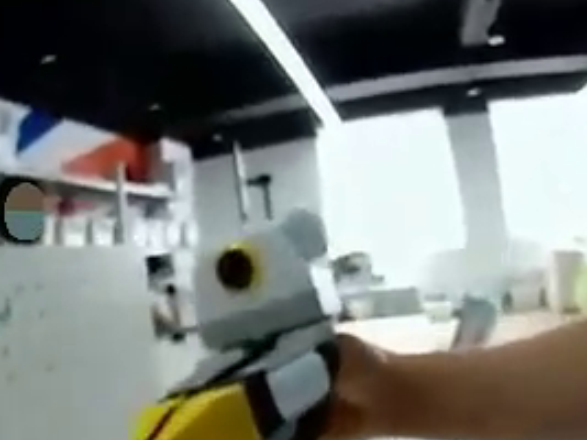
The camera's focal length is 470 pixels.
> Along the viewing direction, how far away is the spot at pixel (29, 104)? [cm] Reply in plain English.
The distance from the camera to the spot at pixel (29, 104) is 338.4 centimetres.
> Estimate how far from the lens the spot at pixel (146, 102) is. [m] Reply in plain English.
The camera is separated from the spot at pixel (146, 102) by 4.332 metres.
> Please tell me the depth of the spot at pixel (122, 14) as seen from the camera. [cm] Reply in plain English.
Relative to the camera, the spot at pixel (122, 14) sits at a depth of 283.7 centimetres.
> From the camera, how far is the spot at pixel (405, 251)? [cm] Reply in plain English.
From where the picture was taken, the spot at pixel (405, 251) is about 513.5 centimetres away.
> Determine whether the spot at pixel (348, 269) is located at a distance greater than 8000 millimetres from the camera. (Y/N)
N
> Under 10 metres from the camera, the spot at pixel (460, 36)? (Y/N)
Y
